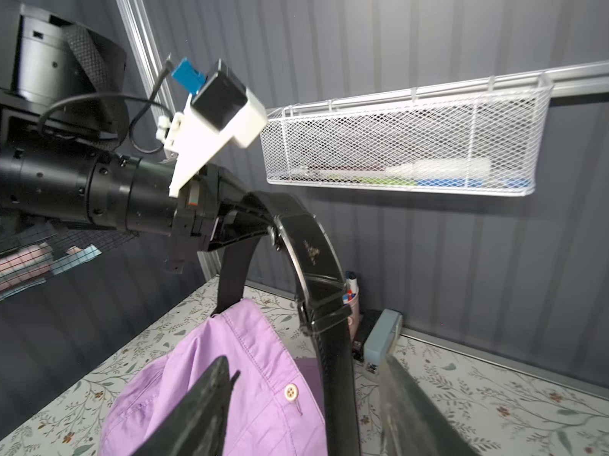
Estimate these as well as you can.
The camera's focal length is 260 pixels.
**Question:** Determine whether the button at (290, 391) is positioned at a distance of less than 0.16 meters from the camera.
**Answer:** No

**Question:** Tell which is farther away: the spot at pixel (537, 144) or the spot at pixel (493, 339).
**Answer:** spot at pixel (493, 339)

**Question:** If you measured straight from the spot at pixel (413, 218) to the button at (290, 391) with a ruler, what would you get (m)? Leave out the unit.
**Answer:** 0.376

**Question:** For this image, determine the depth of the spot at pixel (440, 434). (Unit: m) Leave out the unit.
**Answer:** 0.062

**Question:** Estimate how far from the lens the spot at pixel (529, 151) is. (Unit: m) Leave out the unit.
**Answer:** 0.277

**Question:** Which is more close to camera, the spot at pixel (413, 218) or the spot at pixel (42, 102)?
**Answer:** spot at pixel (42, 102)

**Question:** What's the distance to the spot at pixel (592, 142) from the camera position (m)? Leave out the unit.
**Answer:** 0.332

